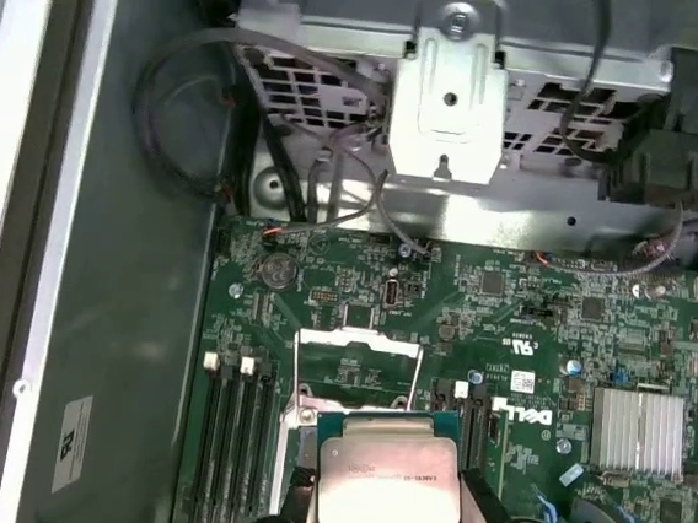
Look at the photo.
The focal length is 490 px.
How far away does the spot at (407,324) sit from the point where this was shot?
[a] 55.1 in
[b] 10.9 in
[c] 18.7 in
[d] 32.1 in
b
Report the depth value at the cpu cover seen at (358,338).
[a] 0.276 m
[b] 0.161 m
a
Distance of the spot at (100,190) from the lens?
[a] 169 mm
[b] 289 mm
a
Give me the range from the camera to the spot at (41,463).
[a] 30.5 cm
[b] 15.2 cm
b
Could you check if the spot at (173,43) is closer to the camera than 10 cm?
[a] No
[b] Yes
a
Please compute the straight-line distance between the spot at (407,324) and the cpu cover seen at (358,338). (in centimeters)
2.9 cm.
